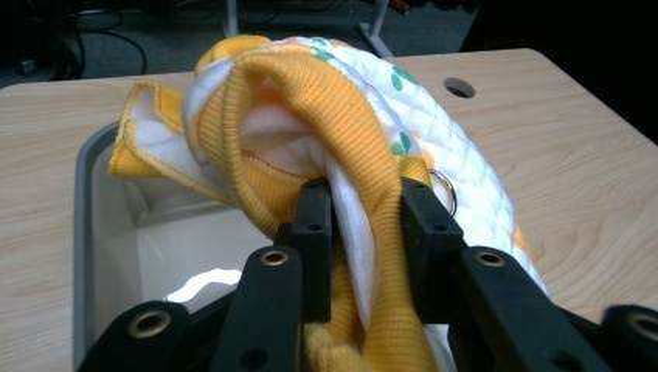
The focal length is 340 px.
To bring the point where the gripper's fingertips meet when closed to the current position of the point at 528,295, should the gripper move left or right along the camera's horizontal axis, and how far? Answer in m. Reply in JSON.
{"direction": "right", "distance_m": 0.026}

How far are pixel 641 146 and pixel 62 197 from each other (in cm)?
71.6

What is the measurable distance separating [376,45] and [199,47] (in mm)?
857

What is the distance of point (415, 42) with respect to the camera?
186.7 centimetres

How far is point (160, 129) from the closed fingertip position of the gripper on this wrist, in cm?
8.4

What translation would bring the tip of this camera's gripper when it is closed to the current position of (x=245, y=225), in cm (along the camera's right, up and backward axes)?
(-8.1, -2.6, -17.6)

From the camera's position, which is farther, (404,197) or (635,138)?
(635,138)

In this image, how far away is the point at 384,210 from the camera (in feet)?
0.30

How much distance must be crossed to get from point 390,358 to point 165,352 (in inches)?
1.88

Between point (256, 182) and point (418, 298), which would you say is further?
point (256, 182)

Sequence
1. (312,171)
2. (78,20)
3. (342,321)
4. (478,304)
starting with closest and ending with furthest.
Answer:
(478,304)
(342,321)
(312,171)
(78,20)

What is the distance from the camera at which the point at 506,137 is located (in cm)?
44.2

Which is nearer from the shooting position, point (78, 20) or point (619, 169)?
point (619, 169)

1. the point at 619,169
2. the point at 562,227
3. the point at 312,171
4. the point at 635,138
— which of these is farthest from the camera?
the point at 635,138

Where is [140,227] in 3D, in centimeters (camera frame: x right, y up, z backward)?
(-15.3, -3.3, -27.1)

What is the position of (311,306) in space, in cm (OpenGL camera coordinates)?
(-0.4, -2.9, -8.0)

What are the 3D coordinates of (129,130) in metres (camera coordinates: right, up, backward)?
(-0.075, 0.021, -0.125)

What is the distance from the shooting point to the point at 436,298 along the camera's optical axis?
0.258 ft

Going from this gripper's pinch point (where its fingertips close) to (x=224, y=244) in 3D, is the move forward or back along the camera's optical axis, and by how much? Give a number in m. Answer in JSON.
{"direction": "forward", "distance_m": 0.163}

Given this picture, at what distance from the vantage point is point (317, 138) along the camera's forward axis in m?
0.10

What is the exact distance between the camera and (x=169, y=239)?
0.884 feet

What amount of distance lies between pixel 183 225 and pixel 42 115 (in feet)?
0.61

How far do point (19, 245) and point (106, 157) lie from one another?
10.5cm

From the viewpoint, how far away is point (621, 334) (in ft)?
0.18

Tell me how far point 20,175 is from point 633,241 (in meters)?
0.60

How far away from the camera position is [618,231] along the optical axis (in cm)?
37.5

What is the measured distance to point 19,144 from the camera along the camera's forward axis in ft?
0.96
